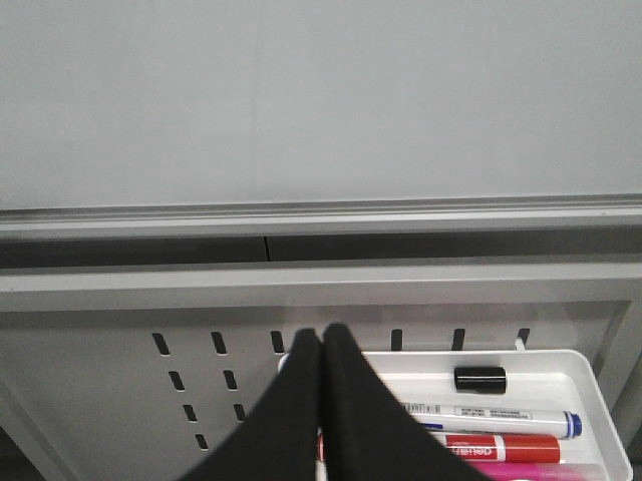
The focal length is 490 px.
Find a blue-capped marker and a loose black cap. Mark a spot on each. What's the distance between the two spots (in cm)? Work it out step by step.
Blue-capped marker: at (501, 420), depth ≈ 30.1 cm
Loose black cap: at (479, 379), depth ≈ 32.7 cm
Offset in the image plane ≈ 1.8 cm
Depth offset = 32.7 − 30.1 = 2.6 cm
Total distance = √(offset in the image plane² + depth offset²) = √(1.8² + 2.6²) = 3.2 cm
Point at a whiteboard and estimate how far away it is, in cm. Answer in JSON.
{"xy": [301, 99], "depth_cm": 22.5}
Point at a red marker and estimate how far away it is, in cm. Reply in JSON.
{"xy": [501, 447], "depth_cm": 28.7}
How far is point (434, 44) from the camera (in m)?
0.21
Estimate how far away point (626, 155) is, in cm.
24.6
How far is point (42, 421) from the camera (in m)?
0.41
